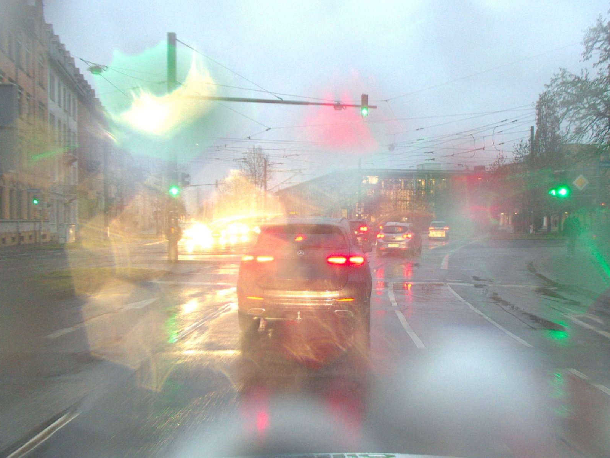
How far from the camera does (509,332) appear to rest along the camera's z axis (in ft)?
29.3

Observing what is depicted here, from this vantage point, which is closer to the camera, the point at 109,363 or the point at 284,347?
the point at 109,363

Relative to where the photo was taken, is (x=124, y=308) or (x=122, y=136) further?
(x=122, y=136)

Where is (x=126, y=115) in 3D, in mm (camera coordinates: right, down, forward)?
(-14725, -8905, 50937)

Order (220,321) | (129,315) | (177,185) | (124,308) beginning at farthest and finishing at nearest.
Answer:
1. (177,185)
2. (124,308)
3. (129,315)
4. (220,321)

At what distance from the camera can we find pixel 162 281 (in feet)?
51.8

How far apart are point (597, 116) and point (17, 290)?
21.2m

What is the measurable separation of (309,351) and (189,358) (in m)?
1.48

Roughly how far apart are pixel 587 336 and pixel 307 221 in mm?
4676

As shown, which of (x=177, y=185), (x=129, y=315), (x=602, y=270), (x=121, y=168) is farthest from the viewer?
(x=121, y=168)

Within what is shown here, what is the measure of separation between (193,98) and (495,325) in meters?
16.0

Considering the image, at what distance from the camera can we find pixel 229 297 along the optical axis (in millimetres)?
7650

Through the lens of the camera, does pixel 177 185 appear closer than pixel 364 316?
No

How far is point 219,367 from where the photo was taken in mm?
7501

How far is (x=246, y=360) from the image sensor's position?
7.55m

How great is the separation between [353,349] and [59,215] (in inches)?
2194

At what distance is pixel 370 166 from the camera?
304 inches

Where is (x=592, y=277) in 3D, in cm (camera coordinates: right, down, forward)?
(854, 138, 1819)

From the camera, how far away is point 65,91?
6024cm

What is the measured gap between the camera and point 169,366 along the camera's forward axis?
268 inches

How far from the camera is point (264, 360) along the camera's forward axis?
24.9 ft

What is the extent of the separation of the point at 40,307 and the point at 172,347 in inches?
177

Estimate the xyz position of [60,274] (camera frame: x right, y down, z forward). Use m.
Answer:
(-5.89, 1.04, 14.94)
